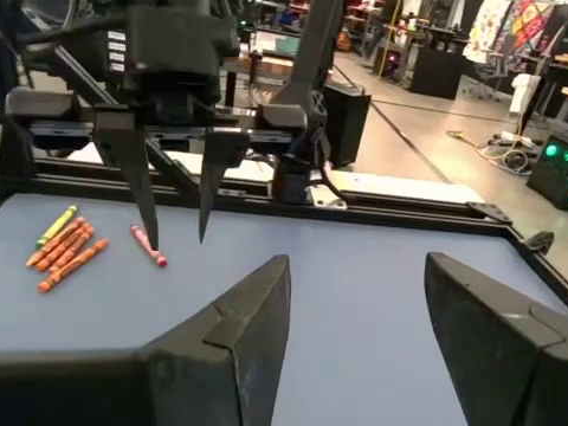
### Okay, the spot at pixel <329, 189> versus the spot at pixel <79, 310>: which one's closer to the camera? Tell me briefly.
The nearer one is the spot at pixel <79, 310>.

### What's farther from the viewpoint: the spot at pixel <215, 240> or the spot at pixel <544, 201>? Tell me briefly.
The spot at pixel <544, 201> is further away.

### Which is closer to the camera if you compare the spot at pixel <525, 124> and the spot at pixel <318, 260>? Tell me briefly.
It's the spot at pixel <318, 260>.

### Tell me the distance from the viewpoint to the spot at pixel <182, 365>. Tell me briefly.
About 2 inches from the camera.

### how far is it the spot at pixel <329, 189> to the spot at pixel <525, 124>
Tell me briefly.
Roughly 157 inches.

### What is the distance between the spot at pixel <318, 260> and the spot at pixel <215, 240>, measured point to point? Tell me briefly.
About 5 inches apart.

